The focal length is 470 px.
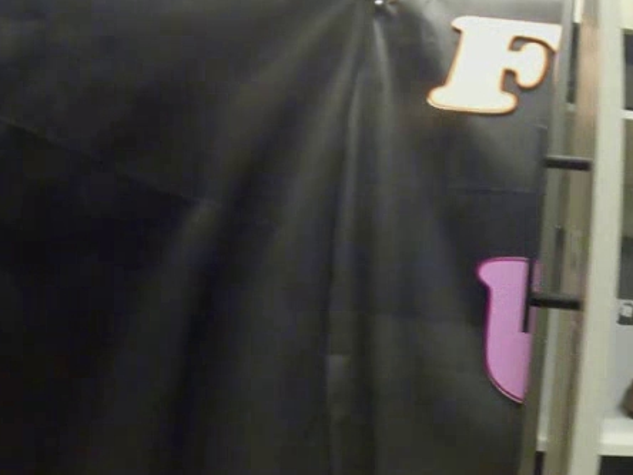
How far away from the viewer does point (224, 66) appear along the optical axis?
1.967 ft

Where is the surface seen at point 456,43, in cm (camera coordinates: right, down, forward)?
(25.6, -50.6, 92.2)

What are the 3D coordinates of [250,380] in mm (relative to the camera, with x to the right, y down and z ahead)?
(-110, 227, 653)

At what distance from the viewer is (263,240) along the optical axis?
723 millimetres

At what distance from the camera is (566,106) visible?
0.47 meters

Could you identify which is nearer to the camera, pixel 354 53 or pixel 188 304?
pixel 188 304

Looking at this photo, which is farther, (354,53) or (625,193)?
(354,53)

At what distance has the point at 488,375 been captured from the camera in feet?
2.46

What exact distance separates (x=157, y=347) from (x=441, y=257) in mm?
539

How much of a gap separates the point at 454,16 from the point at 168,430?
1.06 m

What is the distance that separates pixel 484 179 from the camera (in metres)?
0.82

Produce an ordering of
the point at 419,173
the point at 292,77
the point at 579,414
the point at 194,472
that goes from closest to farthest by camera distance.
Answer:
the point at 579,414, the point at 194,472, the point at 292,77, the point at 419,173

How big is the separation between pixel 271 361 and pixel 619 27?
65.5 centimetres

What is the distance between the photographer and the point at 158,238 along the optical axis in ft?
1.76

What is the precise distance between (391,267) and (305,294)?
18.9 centimetres

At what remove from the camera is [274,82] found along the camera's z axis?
28.28 inches

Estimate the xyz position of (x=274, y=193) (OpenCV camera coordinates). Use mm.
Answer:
(-73, -82, 751)

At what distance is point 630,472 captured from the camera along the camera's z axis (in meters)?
0.50

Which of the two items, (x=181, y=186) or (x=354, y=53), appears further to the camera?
(x=354, y=53)

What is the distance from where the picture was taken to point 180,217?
567mm

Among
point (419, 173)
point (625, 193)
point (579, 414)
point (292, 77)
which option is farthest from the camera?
point (419, 173)

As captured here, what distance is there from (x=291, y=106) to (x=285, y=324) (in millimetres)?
412

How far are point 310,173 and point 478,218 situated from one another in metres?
0.33
